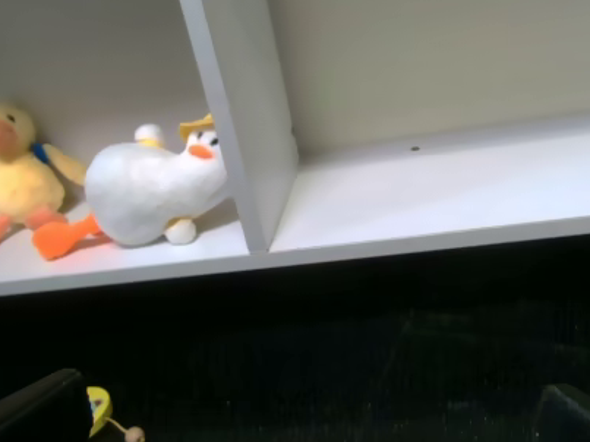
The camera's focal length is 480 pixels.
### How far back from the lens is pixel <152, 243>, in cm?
37 centimeters

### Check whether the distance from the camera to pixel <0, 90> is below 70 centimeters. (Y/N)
Y

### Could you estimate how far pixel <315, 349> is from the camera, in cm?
36 centimeters

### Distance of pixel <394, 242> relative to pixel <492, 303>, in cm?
11 centimeters

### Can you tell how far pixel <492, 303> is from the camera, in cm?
36 centimeters

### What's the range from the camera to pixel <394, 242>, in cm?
30 centimeters

